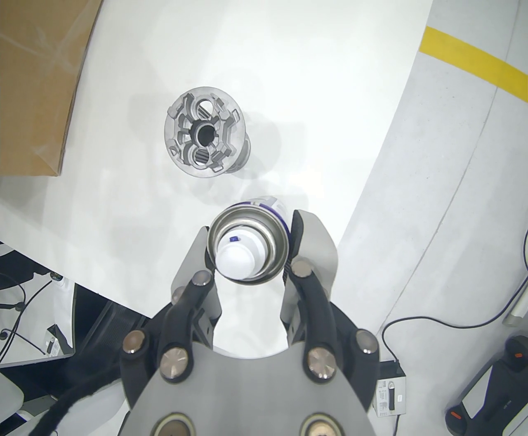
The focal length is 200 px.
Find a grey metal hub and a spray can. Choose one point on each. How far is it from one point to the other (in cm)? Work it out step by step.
Grey metal hub: pixel (206, 138), depth ≈ 13.1 cm
Spray can: pixel (248, 240), depth ≈ 8.7 cm
Offset across the image ≈ 6.9 cm
Depth offset = 13.1 − 8.7 = 4.4 cm
Total distance = √(offset across the image² + depth offset²) = √(6.9² + 4.4²) = 8.2 cm
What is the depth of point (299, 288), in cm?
8.0
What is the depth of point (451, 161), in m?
0.691
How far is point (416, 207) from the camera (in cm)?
73.3
